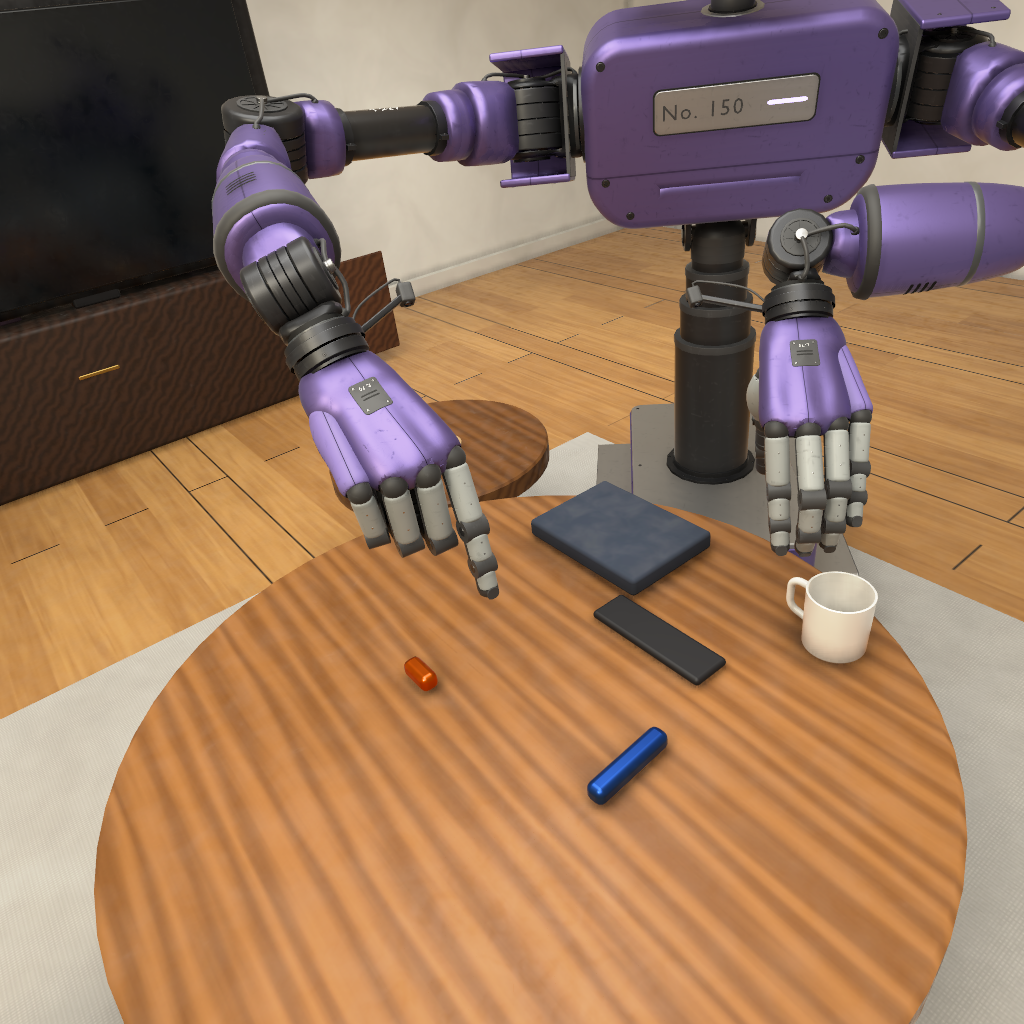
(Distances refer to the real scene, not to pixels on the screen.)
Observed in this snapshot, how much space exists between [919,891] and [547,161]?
4.458 ft

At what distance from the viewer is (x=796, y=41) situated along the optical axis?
3.949 feet

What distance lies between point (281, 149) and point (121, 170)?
6.411ft

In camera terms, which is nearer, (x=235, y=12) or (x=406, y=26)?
(x=235, y=12)

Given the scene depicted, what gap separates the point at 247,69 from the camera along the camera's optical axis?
2.73m

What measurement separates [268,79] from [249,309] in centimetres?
125.3

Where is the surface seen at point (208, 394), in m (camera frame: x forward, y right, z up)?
(2.997, -1.185, 0.459)

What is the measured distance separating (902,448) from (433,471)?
2.04 metres

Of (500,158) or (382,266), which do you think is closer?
(500,158)

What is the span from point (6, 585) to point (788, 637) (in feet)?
7.31

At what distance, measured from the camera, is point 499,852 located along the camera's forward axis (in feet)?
2.88

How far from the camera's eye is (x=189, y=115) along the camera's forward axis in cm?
267.1

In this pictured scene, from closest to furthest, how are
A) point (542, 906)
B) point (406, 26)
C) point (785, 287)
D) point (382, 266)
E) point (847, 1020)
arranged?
point (847, 1020)
point (542, 906)
point (785, 287)
point (382, 266)
point (406, 26)

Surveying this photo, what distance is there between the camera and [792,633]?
3.671ft

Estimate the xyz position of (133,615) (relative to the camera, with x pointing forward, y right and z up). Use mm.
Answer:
(2083, -1027, -281)

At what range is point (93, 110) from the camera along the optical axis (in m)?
2.50

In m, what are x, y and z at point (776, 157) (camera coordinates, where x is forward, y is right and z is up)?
(1.330, 0.459, 0.615)

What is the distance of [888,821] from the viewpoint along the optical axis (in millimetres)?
857

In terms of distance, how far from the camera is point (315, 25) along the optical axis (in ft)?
11.42

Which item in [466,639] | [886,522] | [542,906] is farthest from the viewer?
[886,522]

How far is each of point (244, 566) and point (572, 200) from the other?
3473 mm

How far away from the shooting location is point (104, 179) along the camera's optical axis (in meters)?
2.59

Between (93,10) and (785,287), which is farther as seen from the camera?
(93,10)
